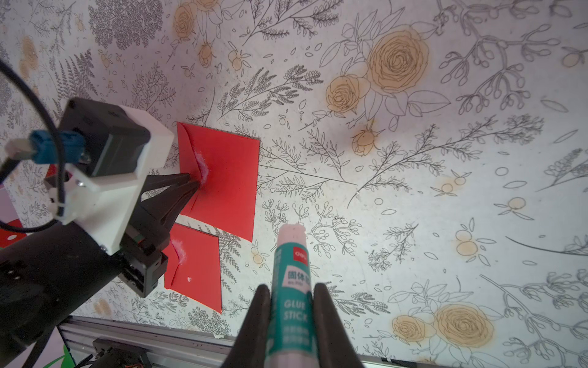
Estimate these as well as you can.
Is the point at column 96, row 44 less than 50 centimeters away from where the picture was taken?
Yes

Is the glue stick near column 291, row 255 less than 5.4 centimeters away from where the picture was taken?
No

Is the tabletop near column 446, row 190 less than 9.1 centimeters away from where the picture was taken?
No

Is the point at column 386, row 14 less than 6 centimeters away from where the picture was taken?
No

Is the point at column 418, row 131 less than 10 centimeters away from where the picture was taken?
No

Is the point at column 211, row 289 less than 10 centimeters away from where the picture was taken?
No

